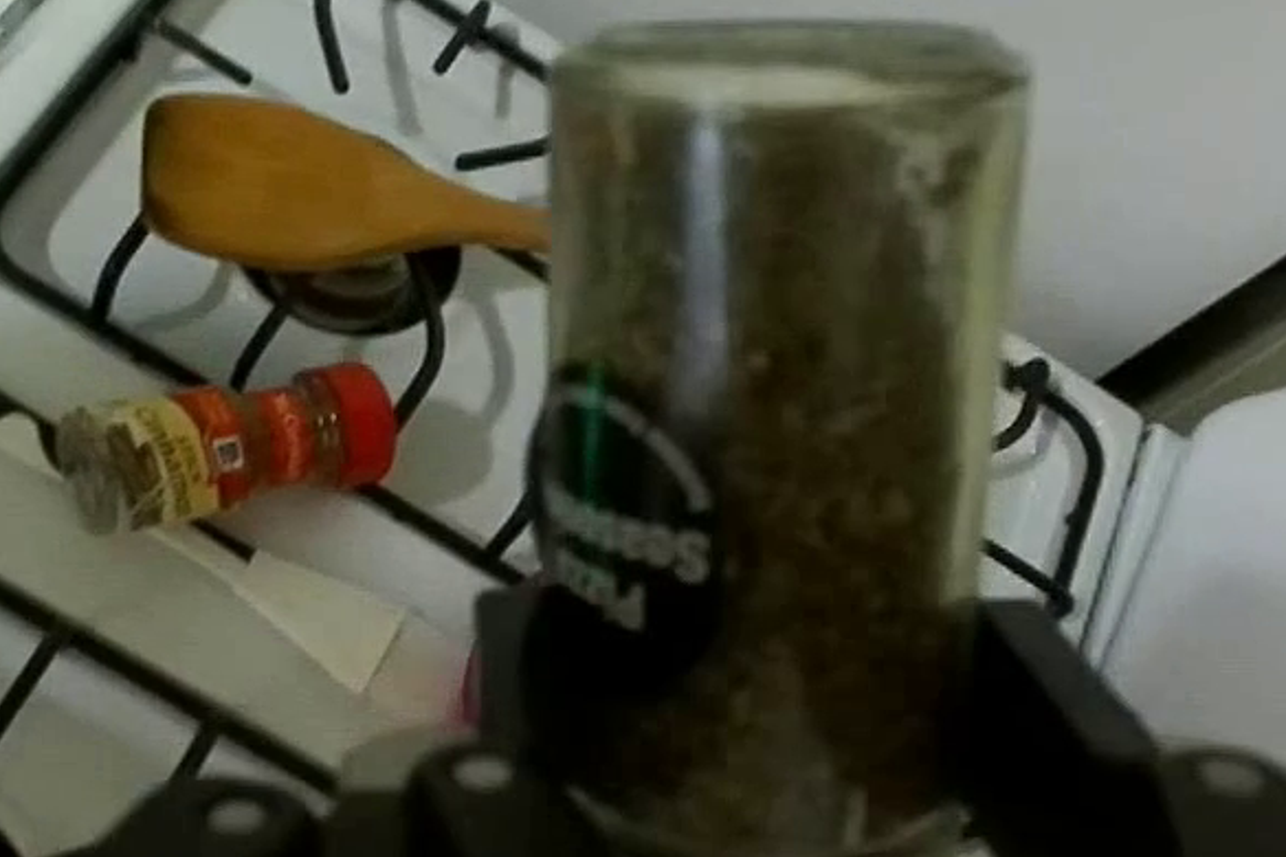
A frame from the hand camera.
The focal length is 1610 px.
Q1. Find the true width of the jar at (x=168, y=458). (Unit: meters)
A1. I'd say 0.040 meters.

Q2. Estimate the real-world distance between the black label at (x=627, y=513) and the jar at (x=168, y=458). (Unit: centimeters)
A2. About 40.8 centimeters.

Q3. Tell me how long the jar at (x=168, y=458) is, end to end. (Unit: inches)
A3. That's around 4.6 inches.

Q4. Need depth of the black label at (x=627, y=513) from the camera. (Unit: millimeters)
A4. It's roughly 140 millimeters from the lens.

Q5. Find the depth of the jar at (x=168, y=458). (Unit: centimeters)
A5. About 53.2 centimeters from the camera.

